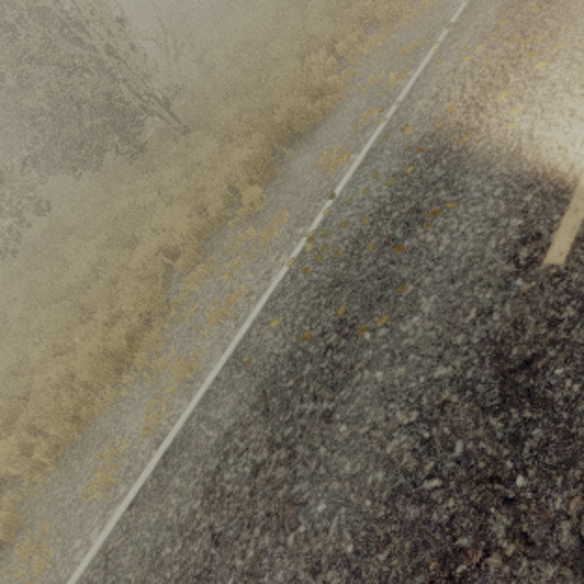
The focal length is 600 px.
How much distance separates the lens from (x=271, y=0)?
20686mm

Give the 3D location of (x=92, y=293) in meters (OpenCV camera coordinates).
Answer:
(-3.57, 0.02, 10.79)

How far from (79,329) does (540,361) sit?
28.5 ft

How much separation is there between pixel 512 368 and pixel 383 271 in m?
2.06

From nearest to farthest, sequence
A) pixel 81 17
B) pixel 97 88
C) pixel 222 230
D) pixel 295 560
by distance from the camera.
pixel 295 560 < pixel 222 230 < pixel 81 17 < pixel 97 88

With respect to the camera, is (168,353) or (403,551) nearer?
(403,551)

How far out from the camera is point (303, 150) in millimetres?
10300

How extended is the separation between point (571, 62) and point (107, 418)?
285 inches

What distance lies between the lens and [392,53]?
10.7m

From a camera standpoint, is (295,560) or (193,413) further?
(193,413)

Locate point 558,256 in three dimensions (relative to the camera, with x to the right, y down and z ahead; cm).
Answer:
(213, -29, 470)

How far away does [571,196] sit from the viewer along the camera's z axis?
5.05 m

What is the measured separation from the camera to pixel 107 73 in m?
14.9

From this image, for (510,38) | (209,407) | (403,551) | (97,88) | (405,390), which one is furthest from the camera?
(97,88)

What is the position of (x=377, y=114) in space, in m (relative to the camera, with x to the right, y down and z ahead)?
(1.34, -2.76, 9.18)

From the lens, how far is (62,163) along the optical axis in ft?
56.7

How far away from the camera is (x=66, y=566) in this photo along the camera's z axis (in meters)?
6.55

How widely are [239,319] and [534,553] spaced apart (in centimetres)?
493

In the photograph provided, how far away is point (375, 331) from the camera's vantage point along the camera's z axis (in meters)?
5.52

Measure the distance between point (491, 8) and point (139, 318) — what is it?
715cm

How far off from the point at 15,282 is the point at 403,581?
1411cm

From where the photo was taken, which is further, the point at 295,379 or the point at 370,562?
the point at 295,379

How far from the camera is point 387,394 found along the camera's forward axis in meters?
4.90
